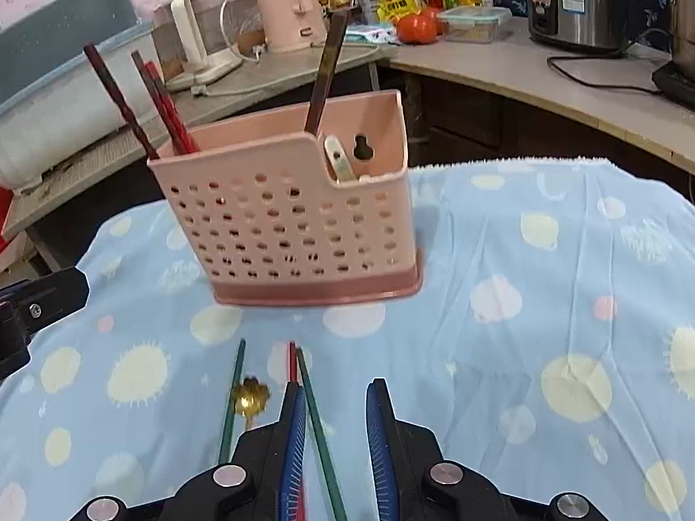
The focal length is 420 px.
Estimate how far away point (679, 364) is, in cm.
21.3
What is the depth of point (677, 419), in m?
0.192
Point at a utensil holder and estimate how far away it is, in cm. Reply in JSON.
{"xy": [277, 234], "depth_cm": 30.0}
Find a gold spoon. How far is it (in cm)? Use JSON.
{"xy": [251, 394], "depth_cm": 28.3}
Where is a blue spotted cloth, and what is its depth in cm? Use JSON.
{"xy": [579, 340], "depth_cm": 25.7}
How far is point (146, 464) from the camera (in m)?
0.265
